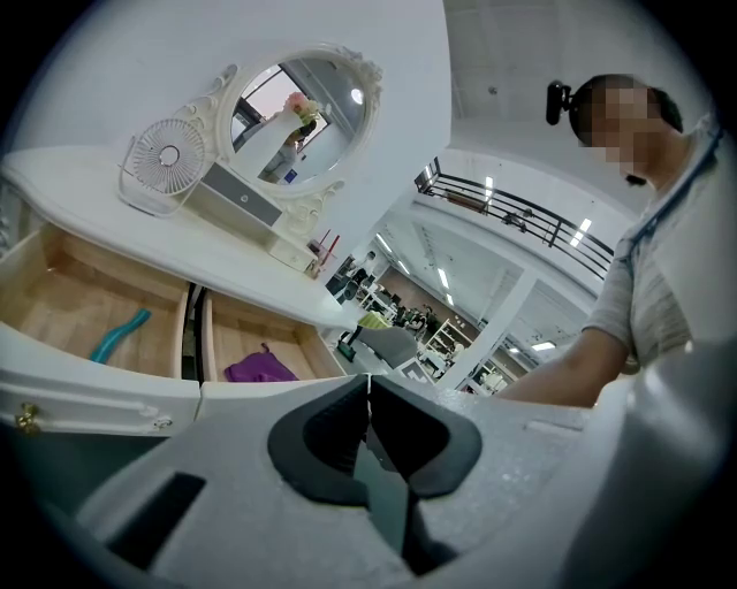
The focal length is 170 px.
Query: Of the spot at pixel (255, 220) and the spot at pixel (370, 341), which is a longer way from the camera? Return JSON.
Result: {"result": "spot at pixel (370, 341)"}
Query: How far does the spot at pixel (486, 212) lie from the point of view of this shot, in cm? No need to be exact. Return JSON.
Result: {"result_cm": 266}
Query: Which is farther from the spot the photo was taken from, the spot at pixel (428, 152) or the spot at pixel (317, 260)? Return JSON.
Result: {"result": "spot at pixel (428, 152)"}
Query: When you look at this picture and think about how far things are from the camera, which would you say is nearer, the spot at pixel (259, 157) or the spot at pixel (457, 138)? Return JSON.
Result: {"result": "spot at pixel (259, 157)"}
